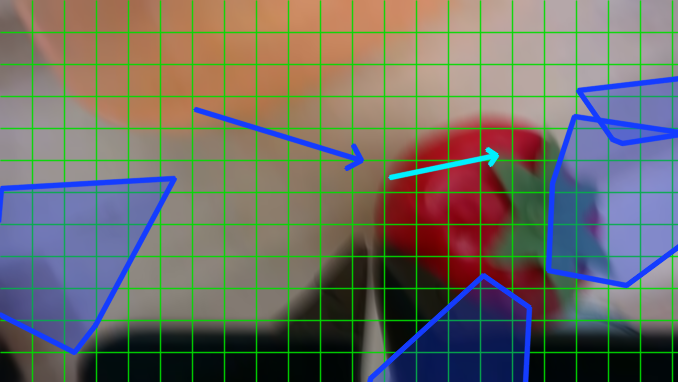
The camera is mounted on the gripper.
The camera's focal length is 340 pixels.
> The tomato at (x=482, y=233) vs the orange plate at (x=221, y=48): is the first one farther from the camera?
no
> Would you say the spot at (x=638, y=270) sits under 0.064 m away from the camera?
no
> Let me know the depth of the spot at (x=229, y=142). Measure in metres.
Seen from the camera, the spot at (x=229, y=142) lies at a depth of 0.143 m.
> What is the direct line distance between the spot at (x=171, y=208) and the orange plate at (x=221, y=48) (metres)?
A straight line from the spot at (x=171, y=208) to the orange plate at (x=221, y=48) would be 0.070 m long.
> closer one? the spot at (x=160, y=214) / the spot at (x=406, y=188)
Of the two, the spot at (x=160, y=214) and the spot at (x=406, y=188), the one nearest the camera is the spot at (x=406, y=188).
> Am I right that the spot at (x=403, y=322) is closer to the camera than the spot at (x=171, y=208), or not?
yes
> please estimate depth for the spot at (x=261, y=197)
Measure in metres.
The z-distance from the camera to the spot at (x=261, y=197) is 0.146 m.
